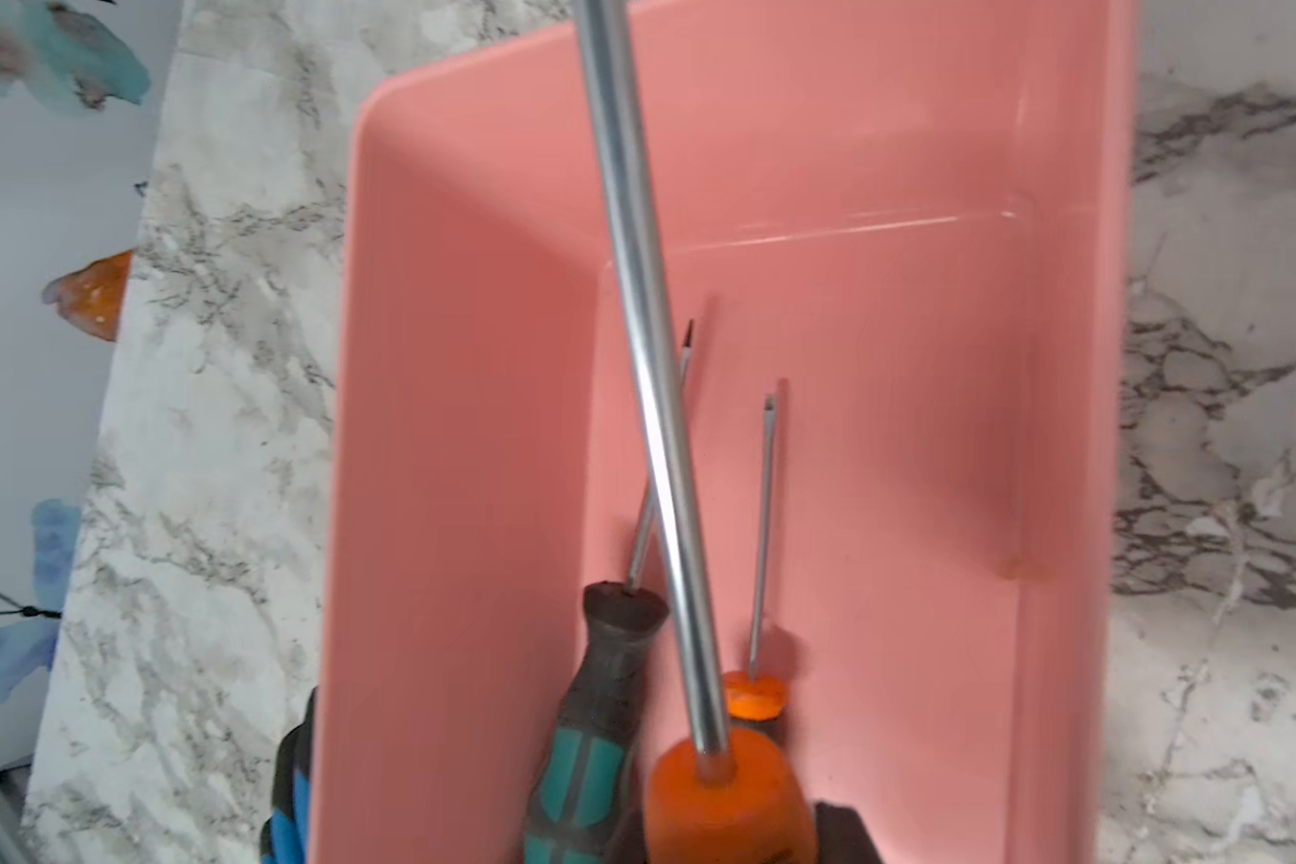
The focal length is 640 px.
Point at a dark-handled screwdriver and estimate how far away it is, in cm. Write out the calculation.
Location: (576, 799)
Edge pixels: (562, 702), (639, 723)
Size in the image = √((639 − 562)² + (723 − 702)²) = 80 px
True size ≈ 2.3 cm
Depth = focal length × true size / size in the image = 640 × 2.3 / 80 = 18.4 cm
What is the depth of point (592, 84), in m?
0.06
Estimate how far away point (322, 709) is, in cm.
13.8
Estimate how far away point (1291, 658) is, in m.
0.14
